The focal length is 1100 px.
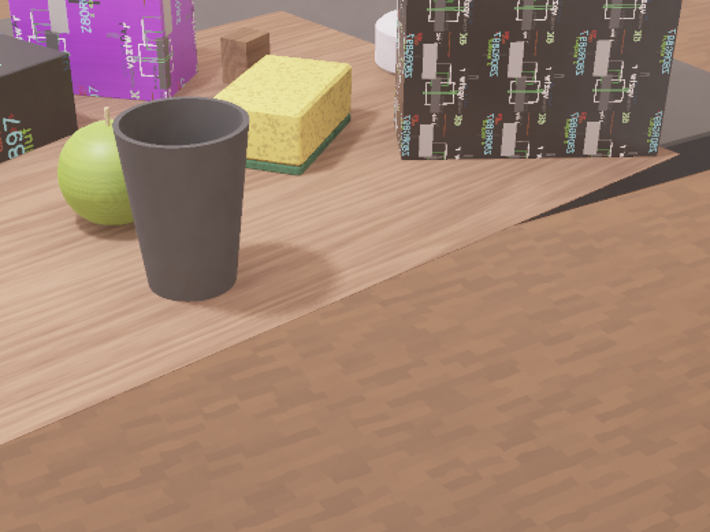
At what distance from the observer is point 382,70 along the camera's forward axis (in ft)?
2.763

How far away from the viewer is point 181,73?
802 millimetres

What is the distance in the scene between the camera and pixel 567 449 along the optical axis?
158.4cm

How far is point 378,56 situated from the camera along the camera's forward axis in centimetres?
83.7

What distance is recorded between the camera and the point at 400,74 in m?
0.696

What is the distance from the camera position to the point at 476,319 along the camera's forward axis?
188.4cm

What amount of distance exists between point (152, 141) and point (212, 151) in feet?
0.201

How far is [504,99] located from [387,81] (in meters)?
0.161

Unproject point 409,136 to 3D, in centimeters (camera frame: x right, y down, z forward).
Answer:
(3.4, -8.0, 68.8)

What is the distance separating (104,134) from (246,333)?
5.85 inches

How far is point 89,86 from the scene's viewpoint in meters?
0.788

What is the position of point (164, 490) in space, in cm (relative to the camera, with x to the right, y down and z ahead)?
(-26.0, 30.7, 149.0)

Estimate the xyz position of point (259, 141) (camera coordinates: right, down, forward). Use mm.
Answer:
(-58, -76, 671)

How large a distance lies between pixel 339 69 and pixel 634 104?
0.611ft

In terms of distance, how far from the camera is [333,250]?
0.592 meters

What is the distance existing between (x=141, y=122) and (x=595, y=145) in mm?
299

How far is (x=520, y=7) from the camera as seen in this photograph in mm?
651
